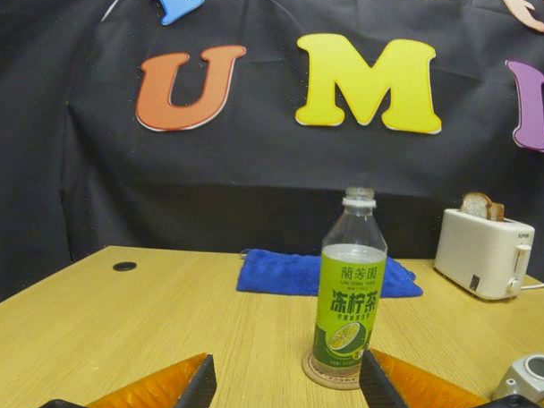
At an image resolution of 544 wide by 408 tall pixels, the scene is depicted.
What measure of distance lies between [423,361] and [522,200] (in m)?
0.62

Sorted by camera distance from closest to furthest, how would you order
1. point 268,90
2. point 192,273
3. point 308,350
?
1. point 308,350
2. point 192,273
3. point 268,90

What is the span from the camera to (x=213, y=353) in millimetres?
261

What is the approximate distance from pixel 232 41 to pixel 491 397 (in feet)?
2.99

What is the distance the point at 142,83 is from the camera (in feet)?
2.13

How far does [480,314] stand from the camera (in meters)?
0.33

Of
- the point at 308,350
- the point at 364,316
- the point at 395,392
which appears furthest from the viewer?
the point at 308,350

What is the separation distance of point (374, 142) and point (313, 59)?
27.4 cm

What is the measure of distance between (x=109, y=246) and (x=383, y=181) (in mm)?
697

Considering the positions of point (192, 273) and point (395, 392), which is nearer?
point (395, 392)

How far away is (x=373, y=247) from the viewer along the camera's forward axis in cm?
21.9

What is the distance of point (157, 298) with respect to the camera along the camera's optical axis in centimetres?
38.6

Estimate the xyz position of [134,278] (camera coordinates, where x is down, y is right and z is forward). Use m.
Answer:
(0.146, -0.253, 0.456)

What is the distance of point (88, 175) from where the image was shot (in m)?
0.67

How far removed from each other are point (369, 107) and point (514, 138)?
1.312 feet

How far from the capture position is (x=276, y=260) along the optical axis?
0.55 meters

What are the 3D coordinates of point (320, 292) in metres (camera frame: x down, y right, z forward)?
(0.088, 0.043, 0.235)

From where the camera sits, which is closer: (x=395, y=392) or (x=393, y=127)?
(x=395, y=392)

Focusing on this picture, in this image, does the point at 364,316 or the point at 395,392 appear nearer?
the point at 395,392

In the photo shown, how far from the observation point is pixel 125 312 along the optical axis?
33.2 centimetres

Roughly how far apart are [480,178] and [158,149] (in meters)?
0.78

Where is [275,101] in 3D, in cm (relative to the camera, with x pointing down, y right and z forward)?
(-27.0, 0.5, 61.7)

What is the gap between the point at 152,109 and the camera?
64.6cm
